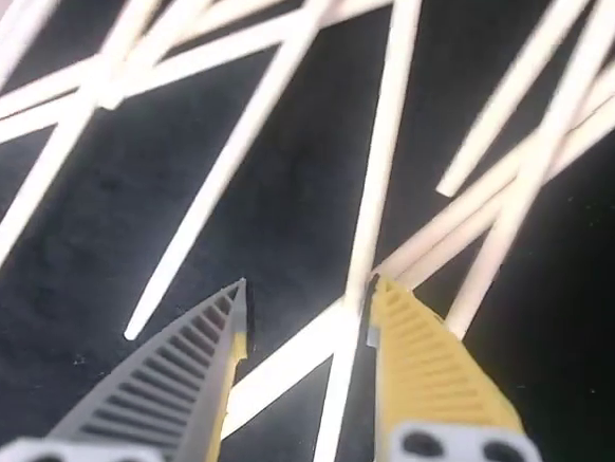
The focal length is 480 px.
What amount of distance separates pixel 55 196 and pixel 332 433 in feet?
0.39

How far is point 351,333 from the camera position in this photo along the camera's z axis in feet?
0.47

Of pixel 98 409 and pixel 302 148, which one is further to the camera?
pixel 302 148

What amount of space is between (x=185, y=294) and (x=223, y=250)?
2.1 centimetres

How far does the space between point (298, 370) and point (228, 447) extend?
39mm

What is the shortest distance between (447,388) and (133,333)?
11.0 centimetres

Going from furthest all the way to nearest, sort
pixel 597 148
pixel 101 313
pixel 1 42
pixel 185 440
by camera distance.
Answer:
pixel 101 313
pixel 1 42
pixel 597 148
pixel 185 440

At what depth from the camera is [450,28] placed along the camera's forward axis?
12.3cm

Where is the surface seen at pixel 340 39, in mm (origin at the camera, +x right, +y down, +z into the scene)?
(9, -51, 128)

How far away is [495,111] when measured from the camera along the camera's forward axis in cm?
12.4

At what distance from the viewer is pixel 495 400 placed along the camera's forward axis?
0.285 ft

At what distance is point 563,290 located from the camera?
130 millimetres

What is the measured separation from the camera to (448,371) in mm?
94

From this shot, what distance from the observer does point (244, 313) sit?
4.63 inches

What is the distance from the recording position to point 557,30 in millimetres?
117

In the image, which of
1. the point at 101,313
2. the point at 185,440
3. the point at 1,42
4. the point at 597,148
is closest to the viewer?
the point at 185,440

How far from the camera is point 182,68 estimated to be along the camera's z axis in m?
0.14

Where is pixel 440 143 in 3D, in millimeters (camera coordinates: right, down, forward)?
(35, -23, 128)

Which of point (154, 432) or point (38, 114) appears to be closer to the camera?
point (154, 432)

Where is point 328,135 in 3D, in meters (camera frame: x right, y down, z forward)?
(0.006, -0.027, 0.134)

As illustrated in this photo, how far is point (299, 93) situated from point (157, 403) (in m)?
0.09

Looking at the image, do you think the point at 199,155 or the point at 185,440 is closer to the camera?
the point at 185,440

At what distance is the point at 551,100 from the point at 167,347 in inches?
4.26
